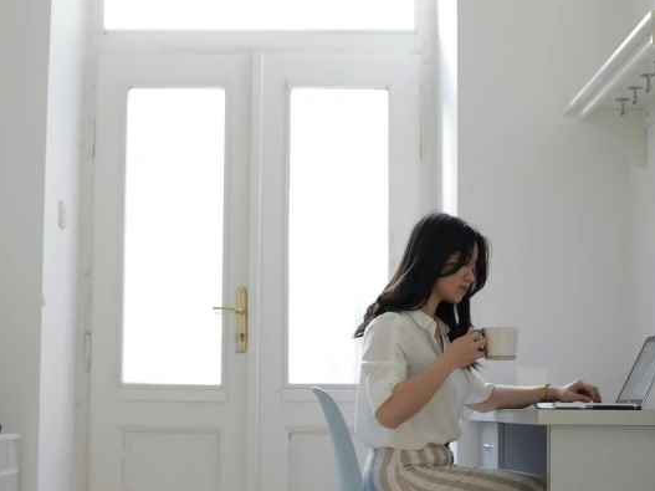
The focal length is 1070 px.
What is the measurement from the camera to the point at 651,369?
262 cm

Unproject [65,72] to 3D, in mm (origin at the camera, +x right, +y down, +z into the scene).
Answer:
(-893, -588, 3650)

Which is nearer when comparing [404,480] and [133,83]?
[404,480]

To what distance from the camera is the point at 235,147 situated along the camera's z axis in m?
3.88

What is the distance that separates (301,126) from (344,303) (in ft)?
2.18

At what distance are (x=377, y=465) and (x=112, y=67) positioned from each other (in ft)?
6.87

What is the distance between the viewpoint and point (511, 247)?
3321 millimetres

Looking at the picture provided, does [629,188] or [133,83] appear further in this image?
[133,83]

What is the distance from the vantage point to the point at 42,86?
11.2 ft

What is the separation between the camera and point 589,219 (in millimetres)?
3318

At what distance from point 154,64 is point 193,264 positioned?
2.45ft

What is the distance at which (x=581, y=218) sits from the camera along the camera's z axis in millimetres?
3325

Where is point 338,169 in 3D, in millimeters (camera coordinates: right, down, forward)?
(40, -273, 3878)

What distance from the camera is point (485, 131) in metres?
3.39

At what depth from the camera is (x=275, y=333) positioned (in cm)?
378

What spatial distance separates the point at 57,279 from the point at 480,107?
148 cm

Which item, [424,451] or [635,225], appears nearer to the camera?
[424,451]

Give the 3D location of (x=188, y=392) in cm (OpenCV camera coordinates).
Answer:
(-49, 52, 377)

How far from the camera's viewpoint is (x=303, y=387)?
3.75m

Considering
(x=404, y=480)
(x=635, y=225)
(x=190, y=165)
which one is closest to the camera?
(x=404, y=480)

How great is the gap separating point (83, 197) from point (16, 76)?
57 centimetres

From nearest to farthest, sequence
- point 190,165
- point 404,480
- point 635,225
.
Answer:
1. point 404,480
2. point 635,225
3. point 190,165

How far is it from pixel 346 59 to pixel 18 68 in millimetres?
1171
